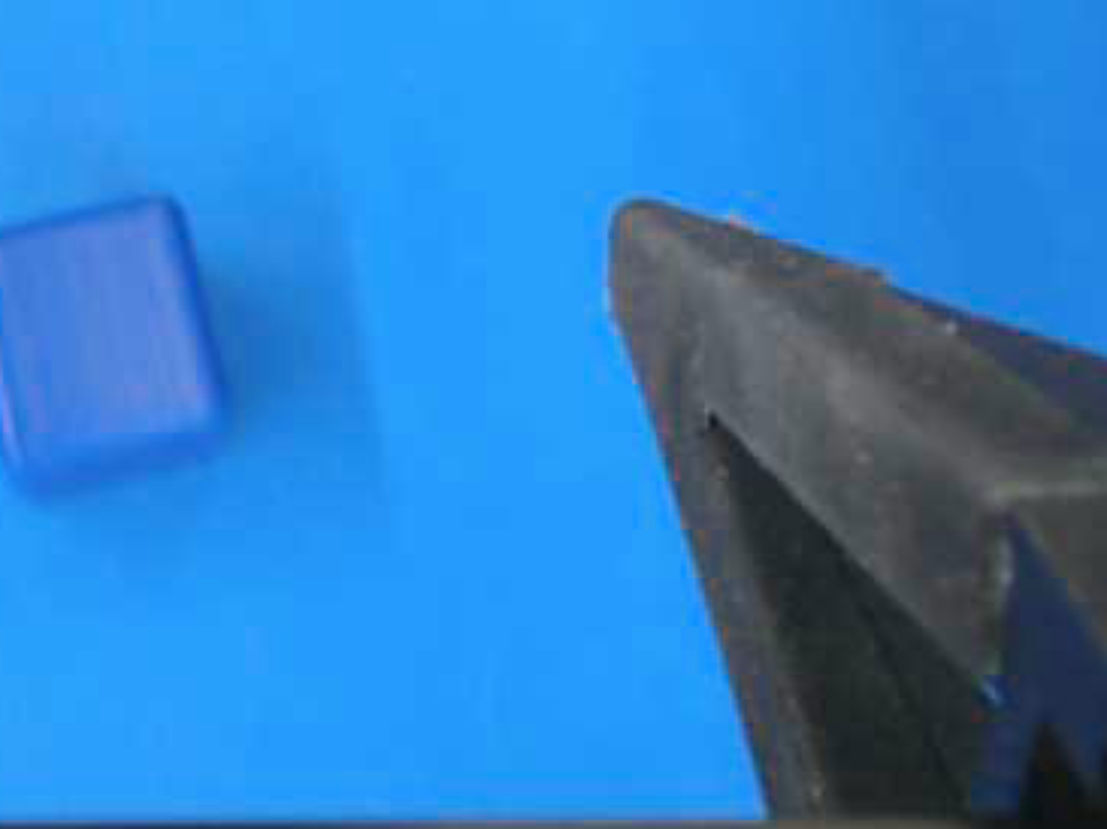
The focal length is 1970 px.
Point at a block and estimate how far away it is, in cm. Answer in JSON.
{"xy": [98, 340], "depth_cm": 32.3}
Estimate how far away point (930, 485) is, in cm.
9.7
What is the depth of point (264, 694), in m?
0.348
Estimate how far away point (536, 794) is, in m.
0.348
